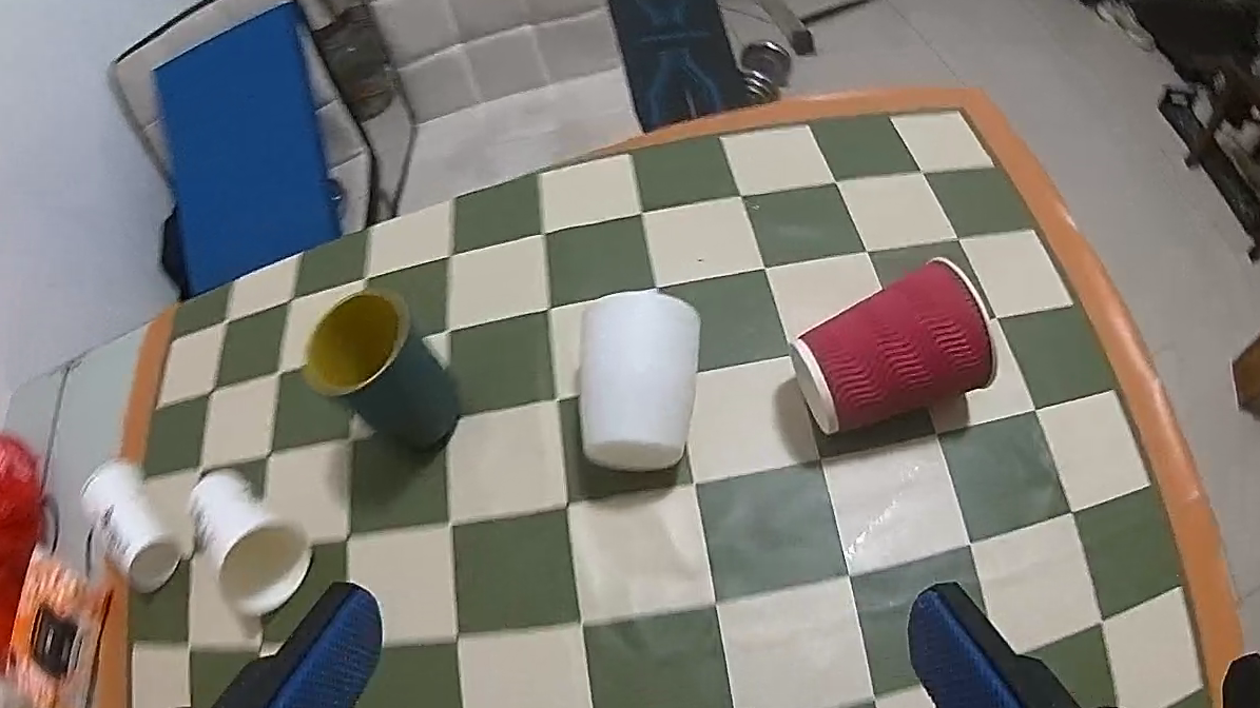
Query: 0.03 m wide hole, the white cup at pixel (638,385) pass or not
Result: Nope.
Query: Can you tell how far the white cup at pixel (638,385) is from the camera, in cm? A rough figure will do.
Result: Maybe 36 cm.
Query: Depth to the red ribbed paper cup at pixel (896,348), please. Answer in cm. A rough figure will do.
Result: Roughly 34 cm.
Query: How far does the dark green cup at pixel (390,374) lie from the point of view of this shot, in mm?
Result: Maybe 351 mm.
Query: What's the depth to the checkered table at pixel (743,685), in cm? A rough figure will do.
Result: It's 34 cm away.
